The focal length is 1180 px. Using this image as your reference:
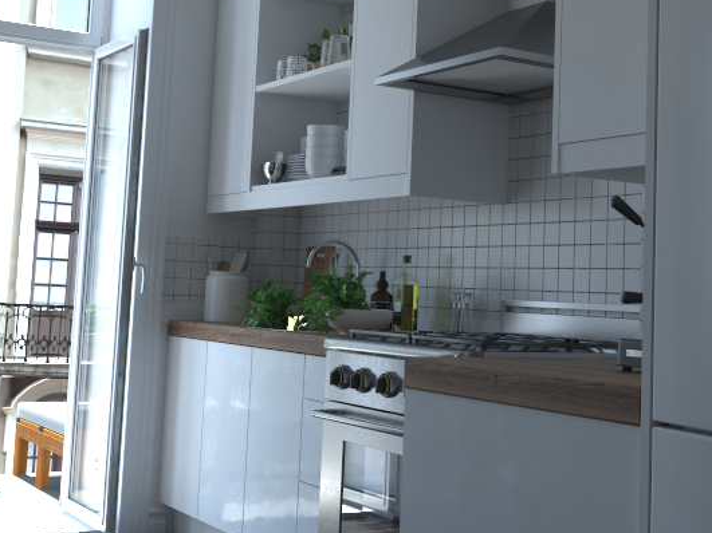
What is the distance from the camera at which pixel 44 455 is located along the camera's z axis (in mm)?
5980

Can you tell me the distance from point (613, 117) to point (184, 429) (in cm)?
263

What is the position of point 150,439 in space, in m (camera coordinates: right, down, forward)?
(-0.83, 0.70, 4.90)

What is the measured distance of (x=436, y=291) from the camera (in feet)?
13.7

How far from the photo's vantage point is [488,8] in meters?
3.83

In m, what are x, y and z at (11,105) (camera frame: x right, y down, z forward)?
(-3.73, -1.75, 12.78)

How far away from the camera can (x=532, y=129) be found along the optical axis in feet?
12.3

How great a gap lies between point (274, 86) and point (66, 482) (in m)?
1.96

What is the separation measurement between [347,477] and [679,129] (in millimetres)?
1665

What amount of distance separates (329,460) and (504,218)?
993mm

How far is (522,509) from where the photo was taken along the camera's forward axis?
2415 millimetres

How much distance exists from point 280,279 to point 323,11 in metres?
1.15

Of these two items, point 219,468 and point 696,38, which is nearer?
point 696,38

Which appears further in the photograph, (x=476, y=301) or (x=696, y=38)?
(x=476, y=301)

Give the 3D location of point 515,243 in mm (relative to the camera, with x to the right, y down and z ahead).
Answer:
(516, -77, 3814)

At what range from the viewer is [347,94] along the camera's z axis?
4.64 metres

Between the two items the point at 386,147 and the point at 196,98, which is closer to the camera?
the point at 386,147

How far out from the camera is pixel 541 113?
12.2 ft

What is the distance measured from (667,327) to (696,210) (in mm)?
215

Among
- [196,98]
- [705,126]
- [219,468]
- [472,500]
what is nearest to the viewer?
[705,126]

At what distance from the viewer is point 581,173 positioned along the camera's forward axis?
288 centimetres

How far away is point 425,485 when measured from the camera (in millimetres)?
2715

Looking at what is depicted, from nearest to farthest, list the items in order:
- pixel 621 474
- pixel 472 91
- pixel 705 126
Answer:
pixel 705 126
pixel 621 474
pixel 472 91
